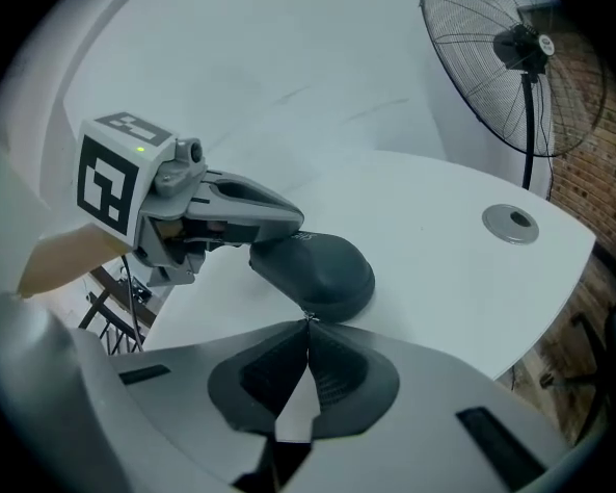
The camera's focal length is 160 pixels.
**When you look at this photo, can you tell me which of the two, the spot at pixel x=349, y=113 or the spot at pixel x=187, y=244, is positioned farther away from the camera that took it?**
The spot at pixel x=349, y=113.

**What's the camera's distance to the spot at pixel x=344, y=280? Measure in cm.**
11.5 cm.

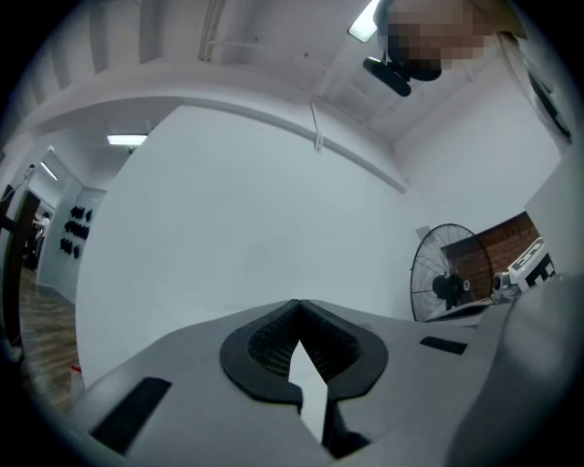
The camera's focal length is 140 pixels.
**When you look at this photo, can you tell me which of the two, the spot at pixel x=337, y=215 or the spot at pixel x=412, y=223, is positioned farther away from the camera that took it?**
The spot at pixel x=412, y=223.

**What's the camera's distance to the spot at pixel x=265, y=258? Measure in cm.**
49.8 cm.

